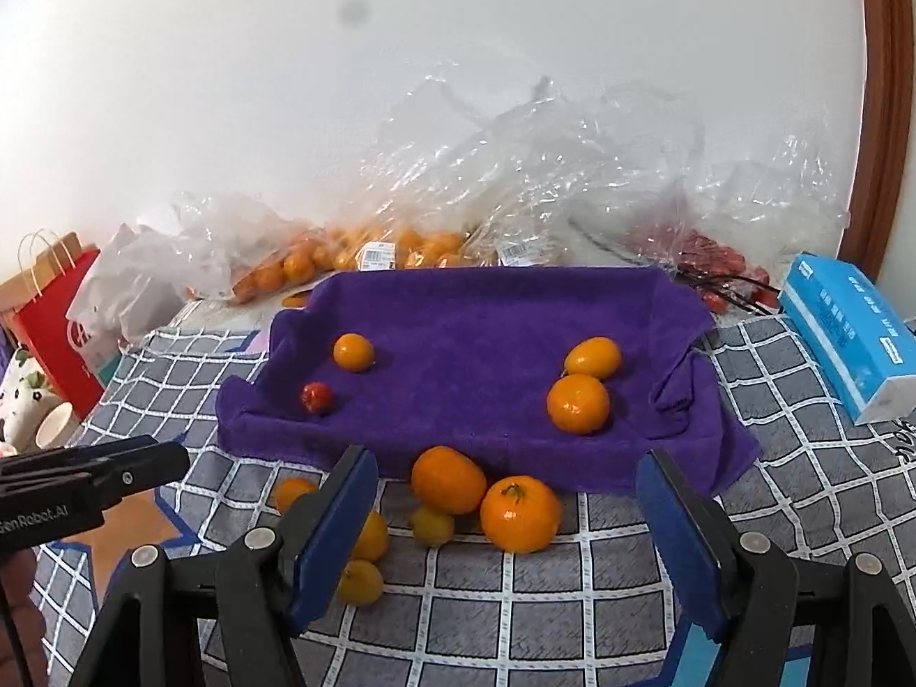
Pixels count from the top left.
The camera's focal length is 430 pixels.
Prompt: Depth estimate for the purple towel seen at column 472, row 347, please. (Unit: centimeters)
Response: Maybe 36.3 centimeters.

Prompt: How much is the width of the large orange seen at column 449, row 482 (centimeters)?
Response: I'd put it at 4.1 centimeters.

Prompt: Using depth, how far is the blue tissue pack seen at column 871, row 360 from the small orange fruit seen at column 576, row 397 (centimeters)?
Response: It's about 22.5 centimeters.

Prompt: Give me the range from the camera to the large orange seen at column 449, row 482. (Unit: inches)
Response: Its depth is about 8.6 inches.

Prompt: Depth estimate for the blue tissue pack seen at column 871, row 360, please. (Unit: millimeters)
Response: About 227 millimeters from the camera.

